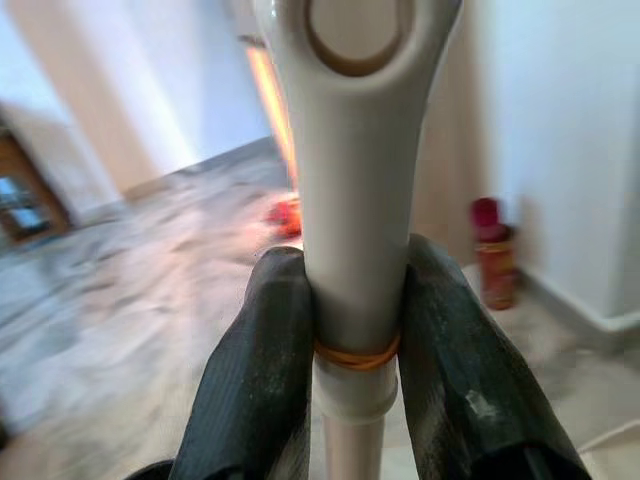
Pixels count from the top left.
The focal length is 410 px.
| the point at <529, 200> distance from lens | 36 in |
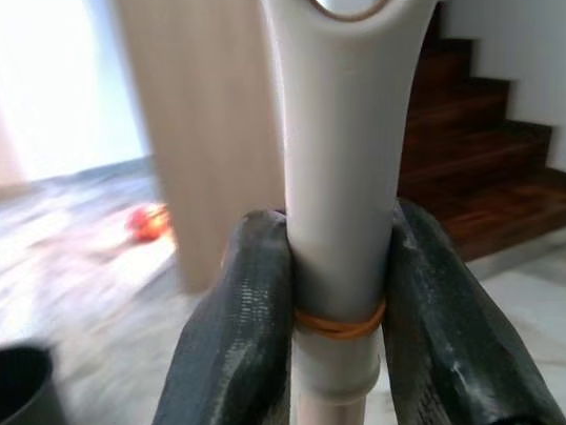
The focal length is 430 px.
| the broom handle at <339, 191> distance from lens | 3 in |
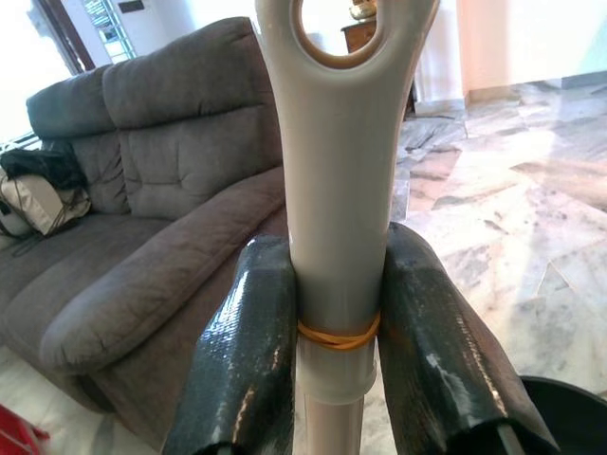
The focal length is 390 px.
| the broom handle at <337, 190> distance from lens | 3 in |
